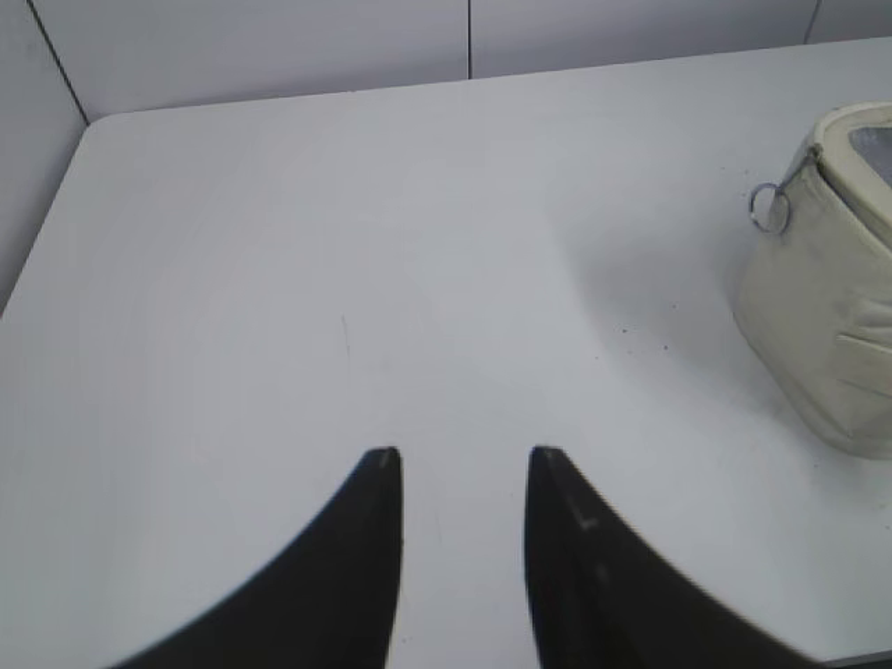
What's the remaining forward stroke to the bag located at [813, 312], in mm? 260
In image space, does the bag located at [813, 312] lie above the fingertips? yes
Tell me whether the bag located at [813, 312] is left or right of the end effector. right
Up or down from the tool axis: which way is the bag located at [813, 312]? down
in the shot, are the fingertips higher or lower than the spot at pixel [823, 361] lower
